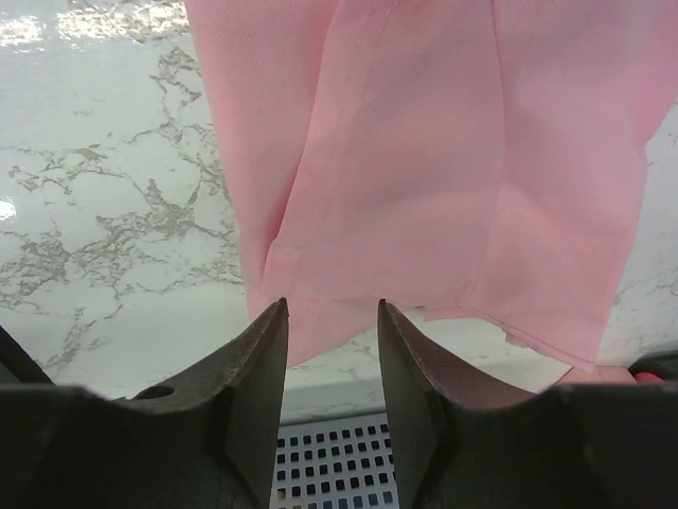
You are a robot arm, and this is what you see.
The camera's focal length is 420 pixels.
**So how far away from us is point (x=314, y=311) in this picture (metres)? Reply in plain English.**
From the lens, point (x=314, y=311) is about 0.246 m away.

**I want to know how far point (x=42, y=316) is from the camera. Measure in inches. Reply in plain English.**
Point (x=42, y=316) lies at roughly 9.3 in from the camera.

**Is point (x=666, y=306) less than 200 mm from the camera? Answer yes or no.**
No

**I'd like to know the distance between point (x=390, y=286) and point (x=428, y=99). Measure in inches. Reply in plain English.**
Straight-line distance, point (x=390, y=286) to point (x=428, y=99): 4.3 in.

